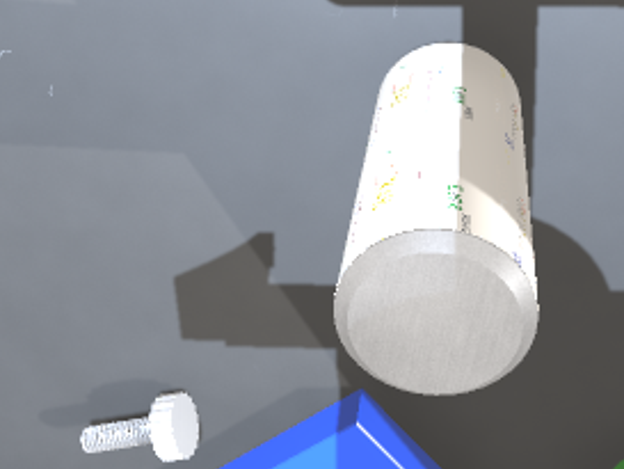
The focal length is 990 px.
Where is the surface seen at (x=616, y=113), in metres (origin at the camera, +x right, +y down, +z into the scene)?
(0.113, -0.045, 0.355)

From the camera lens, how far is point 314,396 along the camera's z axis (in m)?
0.450

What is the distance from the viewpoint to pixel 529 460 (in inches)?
17.83

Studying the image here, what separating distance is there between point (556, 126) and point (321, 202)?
0.321 ft

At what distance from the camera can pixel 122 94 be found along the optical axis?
15.03 inches

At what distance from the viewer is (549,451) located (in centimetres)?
44.8

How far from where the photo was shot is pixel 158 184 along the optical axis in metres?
0.401

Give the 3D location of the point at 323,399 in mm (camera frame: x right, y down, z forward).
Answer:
(6, 74, 450)

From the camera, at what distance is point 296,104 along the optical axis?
1.223 ft

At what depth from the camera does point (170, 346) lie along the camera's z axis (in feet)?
1.462

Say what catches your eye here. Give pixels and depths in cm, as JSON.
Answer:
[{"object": "can", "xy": [442, 229], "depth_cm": 24.1}, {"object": "bolt", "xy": [161, 428], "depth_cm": 43.8}]

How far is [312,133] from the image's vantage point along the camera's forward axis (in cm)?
37.9
